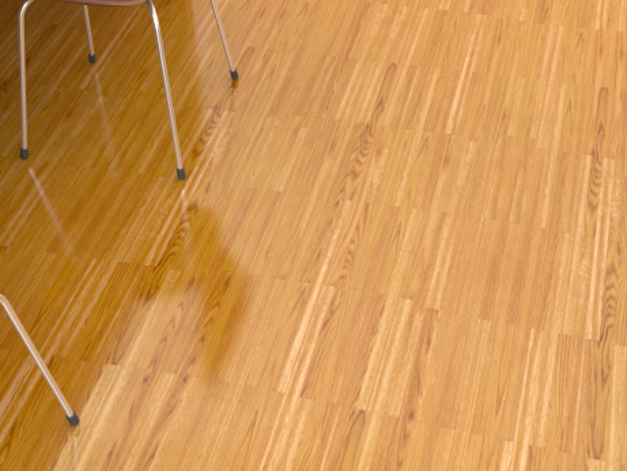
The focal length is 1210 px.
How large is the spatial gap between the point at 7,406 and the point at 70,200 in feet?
1.92

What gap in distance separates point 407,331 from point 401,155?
22.2 inches

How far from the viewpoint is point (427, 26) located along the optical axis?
3.14m

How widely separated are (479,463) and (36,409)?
2.57 feet

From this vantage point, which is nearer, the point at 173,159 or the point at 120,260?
the point at 120,260

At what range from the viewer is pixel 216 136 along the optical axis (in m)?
2.78

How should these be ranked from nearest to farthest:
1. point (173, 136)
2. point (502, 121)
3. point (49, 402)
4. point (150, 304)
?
1. point (49, 402)
2. point (150, 304)
3. point (173, 136)
4. point (502, 121)

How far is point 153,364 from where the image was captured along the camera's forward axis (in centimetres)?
223

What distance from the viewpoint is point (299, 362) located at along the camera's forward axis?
222 cm

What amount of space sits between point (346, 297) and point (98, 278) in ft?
1.61

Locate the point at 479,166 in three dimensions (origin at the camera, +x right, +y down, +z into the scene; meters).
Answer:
(0.37, -0.15, 2.67)

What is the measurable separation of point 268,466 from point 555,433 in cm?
50

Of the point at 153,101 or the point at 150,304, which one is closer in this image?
the point at 150,304

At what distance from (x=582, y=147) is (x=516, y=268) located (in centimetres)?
46

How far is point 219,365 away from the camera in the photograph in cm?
222

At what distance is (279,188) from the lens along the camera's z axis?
2626mm

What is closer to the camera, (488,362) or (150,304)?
(488,362)

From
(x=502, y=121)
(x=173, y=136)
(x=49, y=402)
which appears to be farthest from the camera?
(x=502, y=121)

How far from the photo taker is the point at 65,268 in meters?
2.44

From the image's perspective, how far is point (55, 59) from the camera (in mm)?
3051

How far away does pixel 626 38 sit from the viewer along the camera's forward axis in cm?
307

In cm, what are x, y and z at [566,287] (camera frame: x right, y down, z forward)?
(50, 10, 235)

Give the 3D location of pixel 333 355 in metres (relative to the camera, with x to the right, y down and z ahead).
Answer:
(0.04, 0.22, 2.23)
